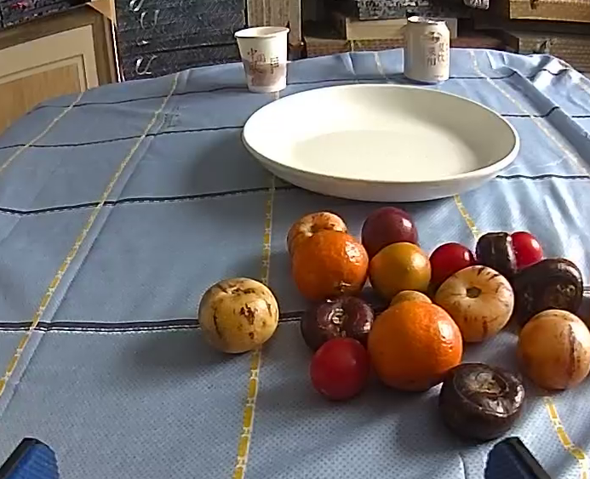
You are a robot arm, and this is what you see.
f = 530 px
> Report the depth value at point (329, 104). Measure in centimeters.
approx. 56.9 cm
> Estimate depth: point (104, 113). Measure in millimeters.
approx. 687 mm
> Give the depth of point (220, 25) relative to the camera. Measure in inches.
approx. 58.1 in
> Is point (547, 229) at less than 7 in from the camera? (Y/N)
N
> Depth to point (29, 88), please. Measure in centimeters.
approx. 136.1 cm
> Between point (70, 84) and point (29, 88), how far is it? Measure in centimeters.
approx. 13.0 cm
